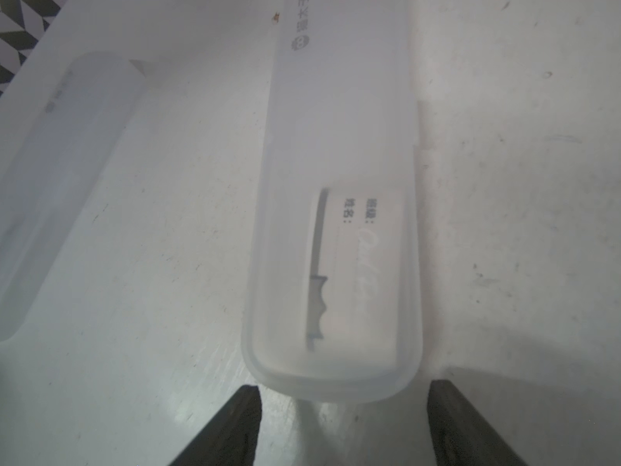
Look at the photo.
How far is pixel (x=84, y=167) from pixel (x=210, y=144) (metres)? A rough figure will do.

About 0.12 m.

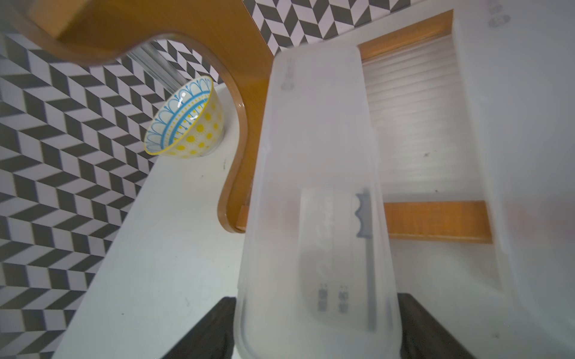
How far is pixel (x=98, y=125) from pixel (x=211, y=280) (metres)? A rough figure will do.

About 0.38 m.

